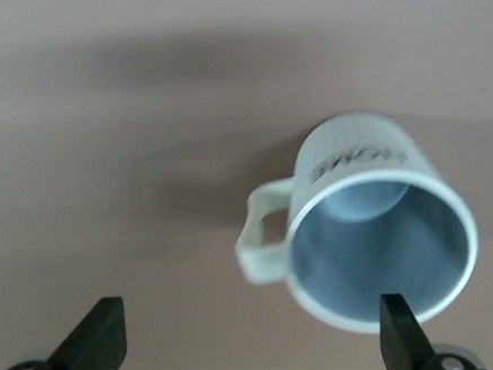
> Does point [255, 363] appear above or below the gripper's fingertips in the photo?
below
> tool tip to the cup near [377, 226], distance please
5.3 in
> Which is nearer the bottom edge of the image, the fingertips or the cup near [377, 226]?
the fingertips
